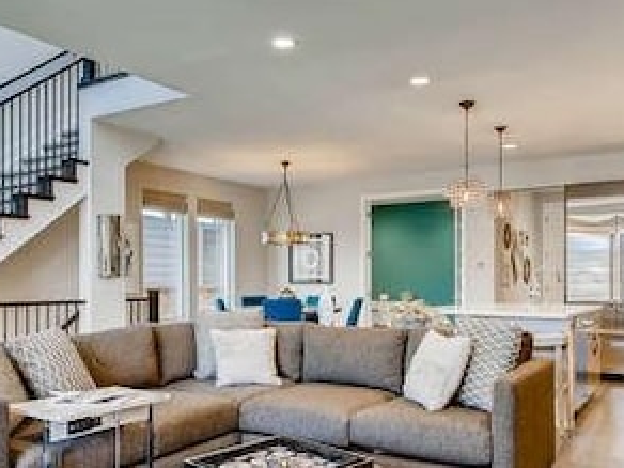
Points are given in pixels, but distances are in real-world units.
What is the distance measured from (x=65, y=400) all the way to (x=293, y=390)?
148 centimetres

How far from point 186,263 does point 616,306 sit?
17.4 ft

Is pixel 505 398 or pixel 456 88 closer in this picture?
pixel 505 398

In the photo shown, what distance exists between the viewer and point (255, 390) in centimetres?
381

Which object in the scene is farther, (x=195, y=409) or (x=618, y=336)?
(x=618, y=336)

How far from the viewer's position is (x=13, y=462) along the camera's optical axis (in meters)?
2.40

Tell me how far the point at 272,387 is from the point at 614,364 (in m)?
5.00

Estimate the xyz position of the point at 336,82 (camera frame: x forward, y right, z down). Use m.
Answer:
(4.90, 0.18, -1.13)

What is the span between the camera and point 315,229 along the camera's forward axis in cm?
978

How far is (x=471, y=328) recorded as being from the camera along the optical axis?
140 inches

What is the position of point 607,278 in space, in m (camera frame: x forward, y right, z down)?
(7.36, 3.36, 0.53)

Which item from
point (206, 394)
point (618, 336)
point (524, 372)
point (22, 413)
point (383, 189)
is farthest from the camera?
point (383, 189)

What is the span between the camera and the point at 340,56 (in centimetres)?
433

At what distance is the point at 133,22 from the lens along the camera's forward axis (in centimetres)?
375

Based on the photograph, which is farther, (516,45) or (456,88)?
(456,88)

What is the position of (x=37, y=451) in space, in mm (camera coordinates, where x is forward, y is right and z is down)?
(2452, -1101, 875)

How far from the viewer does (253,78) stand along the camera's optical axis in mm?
4780

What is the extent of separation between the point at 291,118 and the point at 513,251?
3.98m

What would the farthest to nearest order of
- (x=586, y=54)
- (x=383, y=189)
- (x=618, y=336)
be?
(x=383, y=189), (x=618, y=336), (x=586, y=54)

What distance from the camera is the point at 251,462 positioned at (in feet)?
8.11

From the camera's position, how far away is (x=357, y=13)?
365cm

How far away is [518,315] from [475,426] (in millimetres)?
2168

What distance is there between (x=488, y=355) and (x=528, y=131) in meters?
3.79
